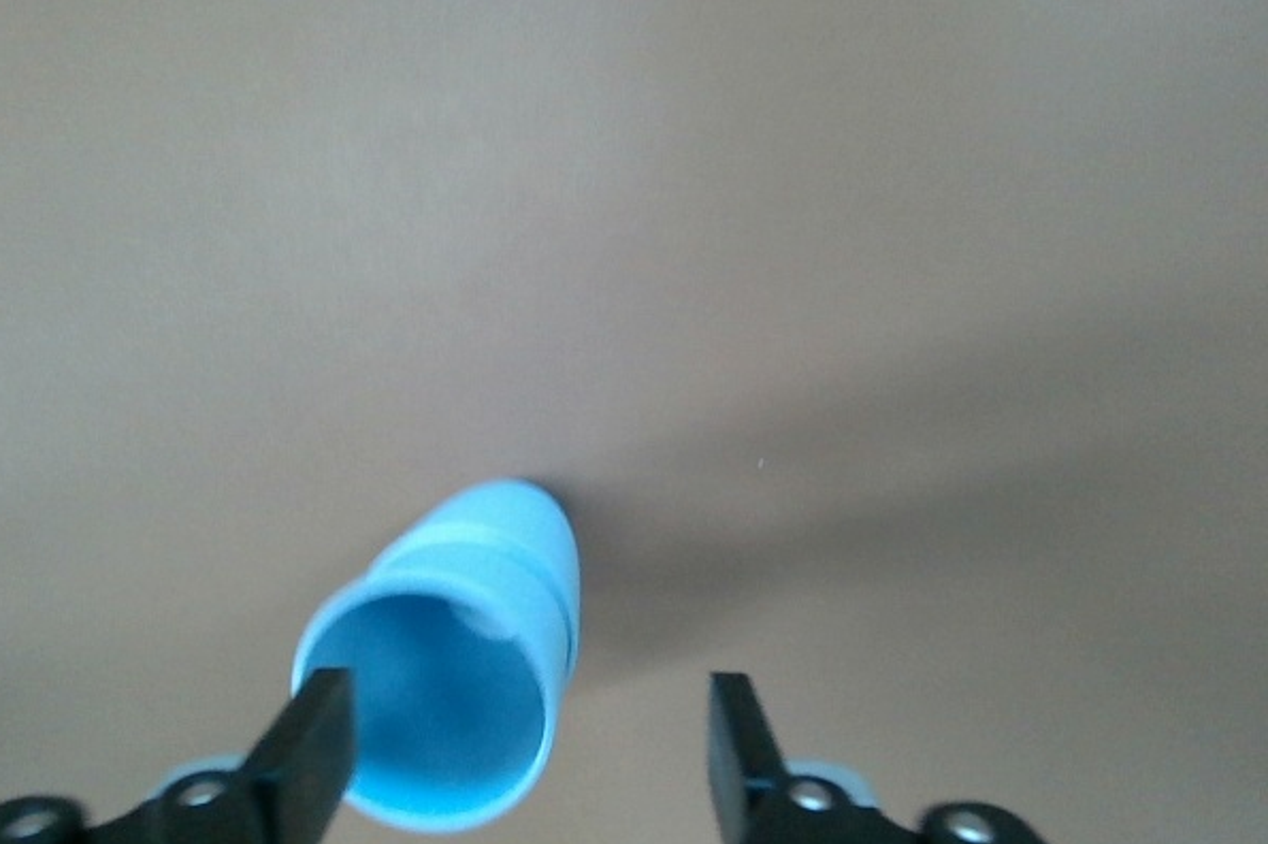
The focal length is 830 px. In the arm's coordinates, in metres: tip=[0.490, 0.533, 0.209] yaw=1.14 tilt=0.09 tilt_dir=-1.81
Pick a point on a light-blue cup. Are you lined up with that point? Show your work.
Light-blue cup: at (474, 593)
Spot straight below the gripper: (604, 478)
Offset right in the picture ≈ -0.025 m
Offset up in the picture ≈ 0.003 m
Picture right, in the arm's axes = (cos(yaw), sin(yaw)) = (cos(1.14), sin(1.14)) = (0.418, 0.909)
Picture up, in the arm's axes = (-sin(yaw), cos(yaw)) = (-0.909, 0.418)
Move = offset right · picture right + offset up · picture up = -0.025 · (0.418, 0.909) + 0.003 · (-0.909, 0.418) = (-0.013, -0.021) m
New position = tip + move = (0.490, 0.533) + (-0.013, -0.021) = (0.477, 0.512) m
Length of the move = √((-0.013)² + (-0.021)²) = 0.025 m
Lined up (within 0.02 m)? 0.025 ≥ 0.02, so no
